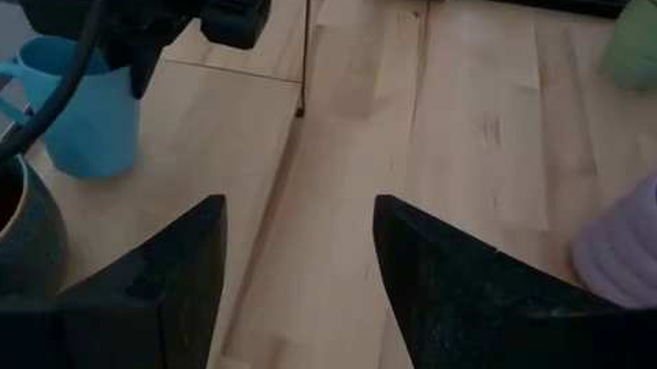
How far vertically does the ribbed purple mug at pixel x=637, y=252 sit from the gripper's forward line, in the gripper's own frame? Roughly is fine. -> 13 cm down
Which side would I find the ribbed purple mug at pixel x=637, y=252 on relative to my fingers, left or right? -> right
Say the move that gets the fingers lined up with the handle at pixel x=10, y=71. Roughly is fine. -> 18 cm to the left / 0 cm up
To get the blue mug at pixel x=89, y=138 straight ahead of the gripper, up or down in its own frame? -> down
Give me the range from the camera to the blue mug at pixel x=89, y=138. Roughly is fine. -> 34 cm
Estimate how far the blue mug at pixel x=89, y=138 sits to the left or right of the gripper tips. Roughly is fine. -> 15 cm to the left
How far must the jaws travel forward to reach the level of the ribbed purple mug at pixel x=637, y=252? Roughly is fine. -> 17 cm
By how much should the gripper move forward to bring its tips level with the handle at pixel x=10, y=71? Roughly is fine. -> 18 cm
